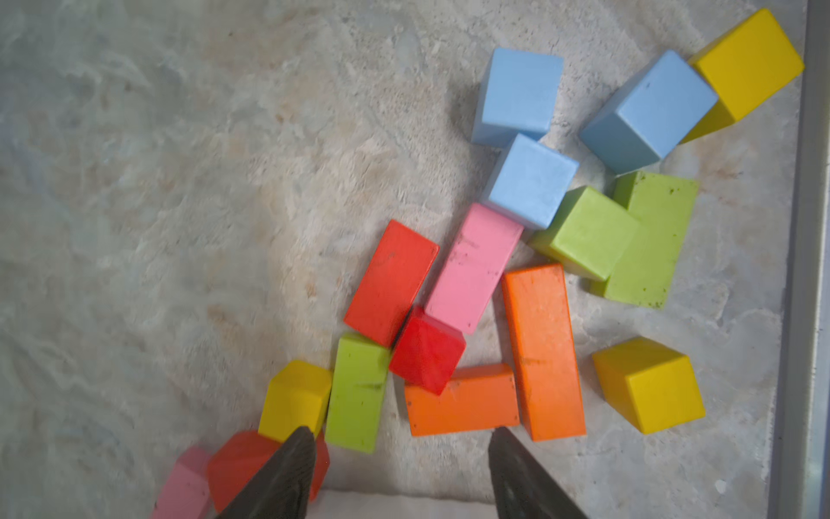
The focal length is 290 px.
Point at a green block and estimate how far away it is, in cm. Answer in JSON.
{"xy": [361, 364], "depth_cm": 15.8}
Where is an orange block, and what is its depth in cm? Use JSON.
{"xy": [534, 287], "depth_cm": 14.8}
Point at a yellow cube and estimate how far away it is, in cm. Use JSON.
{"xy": [646, 375], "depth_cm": 13.5}
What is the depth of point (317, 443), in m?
0.17
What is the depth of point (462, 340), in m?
0.14
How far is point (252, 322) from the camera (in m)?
0.17
